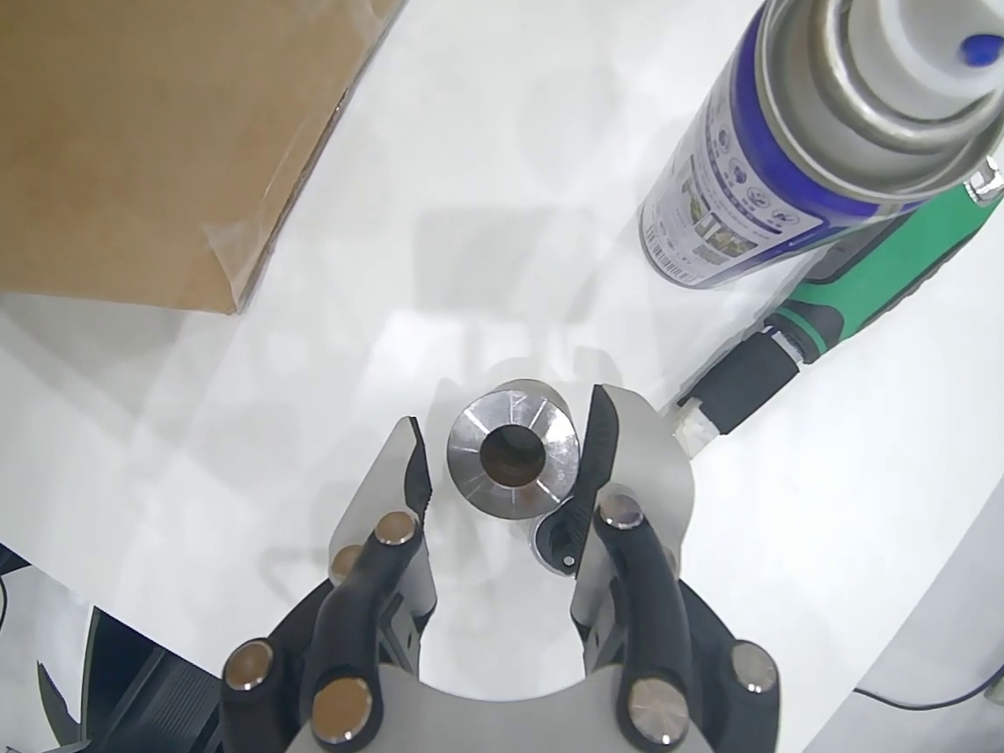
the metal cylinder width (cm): 3.6
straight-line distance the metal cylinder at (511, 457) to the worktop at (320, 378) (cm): 10.0
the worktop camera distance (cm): 17.4
